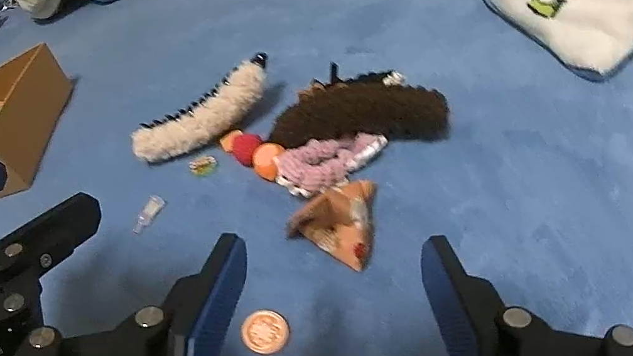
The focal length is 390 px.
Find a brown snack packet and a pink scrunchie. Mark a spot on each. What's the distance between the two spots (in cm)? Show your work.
Brown snack packet: at (340, 223), depth ≈ 20.7 cm
Pink scrunchie: at (321, 167), depth ≈ 24.2 cm
Offset in the image plane ≈ 3.1 cm
Depth offset = 24.2 - 20.7 = 3.5 cm
Distance = sqrt(offset in the image plane^2 + depth offset^2) = sqrt(3.1^2 + 3.5^2) = 4.7 cm
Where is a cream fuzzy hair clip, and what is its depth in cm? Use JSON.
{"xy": [205, 120], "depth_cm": 28.9}
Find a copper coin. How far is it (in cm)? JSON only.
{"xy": [265, 331], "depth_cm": 18.7}
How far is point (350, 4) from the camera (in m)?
0.426
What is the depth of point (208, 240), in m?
0.241
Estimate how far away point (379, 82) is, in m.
0.288
